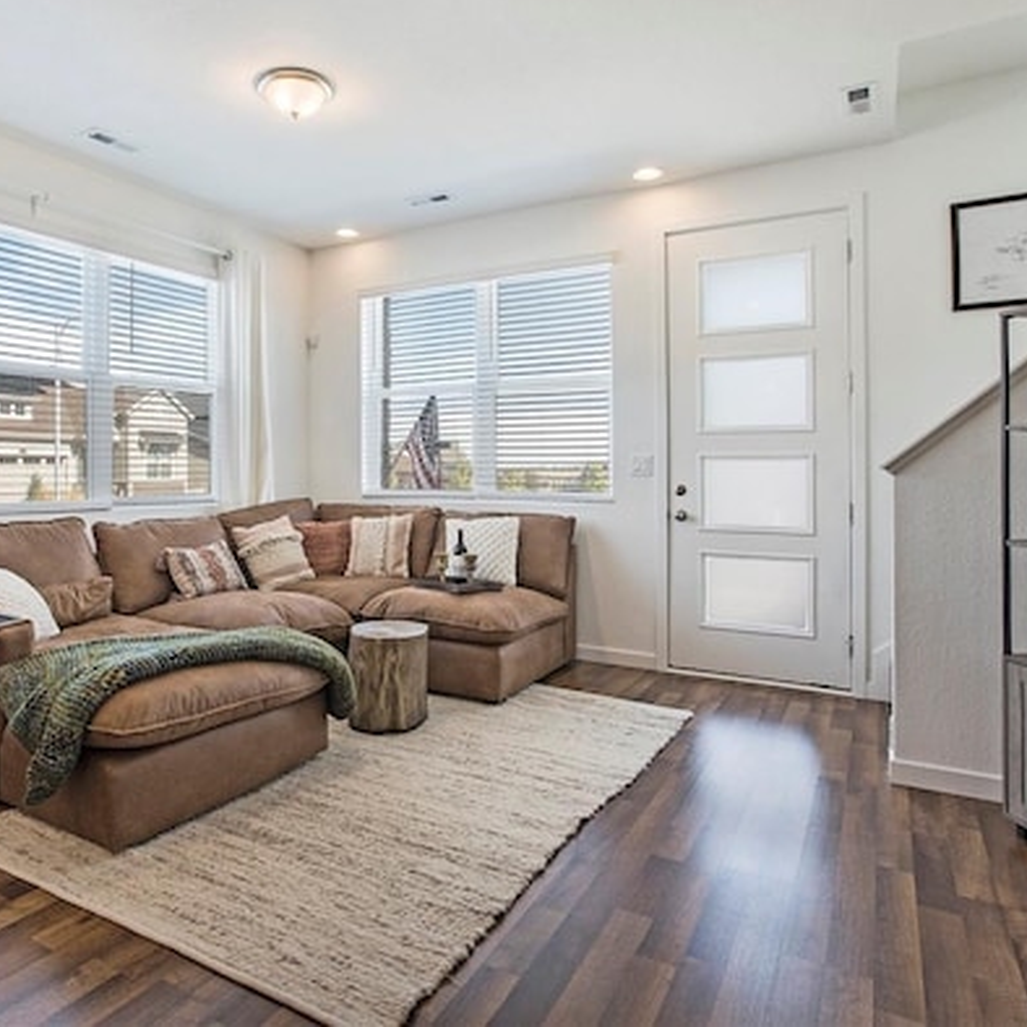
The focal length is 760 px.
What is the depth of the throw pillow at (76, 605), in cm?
341.4
